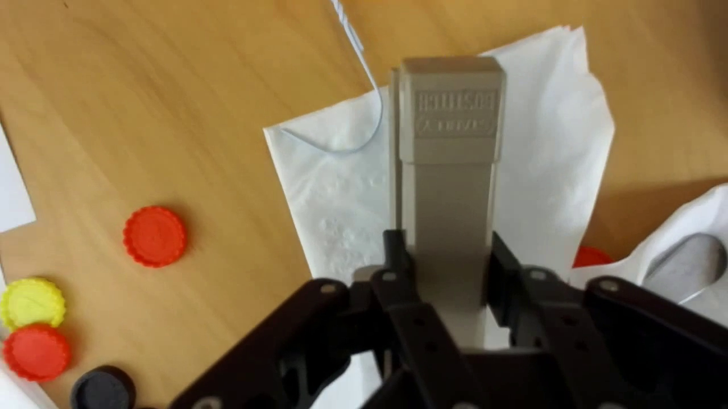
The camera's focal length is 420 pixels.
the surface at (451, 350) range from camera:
88 millimeters
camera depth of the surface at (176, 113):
219 millimeters
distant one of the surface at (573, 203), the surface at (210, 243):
The surface at (210, 243)
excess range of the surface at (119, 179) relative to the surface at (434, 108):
90 millimeters
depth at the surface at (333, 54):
214 millimeters
